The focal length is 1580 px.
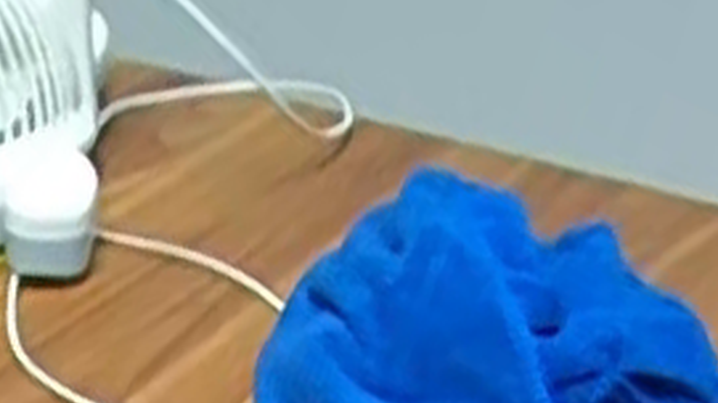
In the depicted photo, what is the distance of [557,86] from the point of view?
86.0 cm

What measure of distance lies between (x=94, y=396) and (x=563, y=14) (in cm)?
29.0

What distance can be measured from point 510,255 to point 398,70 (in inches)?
14.29

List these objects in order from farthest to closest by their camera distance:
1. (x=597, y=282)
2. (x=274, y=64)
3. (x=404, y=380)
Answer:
(x=274, y=64), (x=597, y=282), (x=404, y=380)

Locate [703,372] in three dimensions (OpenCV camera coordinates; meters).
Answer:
(0.149, 0.074, 0.687)

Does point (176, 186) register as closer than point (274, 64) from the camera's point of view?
Yes

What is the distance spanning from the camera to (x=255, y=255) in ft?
2.931

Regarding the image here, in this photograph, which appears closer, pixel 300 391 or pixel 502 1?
pixel 300 391

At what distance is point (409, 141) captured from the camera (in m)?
0.985

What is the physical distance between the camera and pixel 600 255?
71.5cm

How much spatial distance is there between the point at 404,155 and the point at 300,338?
1.117 feet

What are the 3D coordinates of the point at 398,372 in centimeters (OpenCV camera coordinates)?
(1.6, 6.9, 63.2)

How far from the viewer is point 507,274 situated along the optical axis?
65.4 cm

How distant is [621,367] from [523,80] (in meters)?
0.278

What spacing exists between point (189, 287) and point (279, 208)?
9.8 centimetres

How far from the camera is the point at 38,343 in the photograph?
2.394 ft

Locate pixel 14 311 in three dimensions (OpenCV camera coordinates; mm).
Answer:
(-166, 53, 750)

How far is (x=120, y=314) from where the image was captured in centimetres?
77.1

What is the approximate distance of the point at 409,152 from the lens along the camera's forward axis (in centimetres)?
98.6

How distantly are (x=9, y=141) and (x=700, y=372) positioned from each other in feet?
1.200

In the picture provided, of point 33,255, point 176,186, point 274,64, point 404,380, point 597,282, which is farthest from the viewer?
point 274,64

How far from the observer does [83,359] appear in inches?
28.66

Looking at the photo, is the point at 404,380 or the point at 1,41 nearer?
the point at 404,380
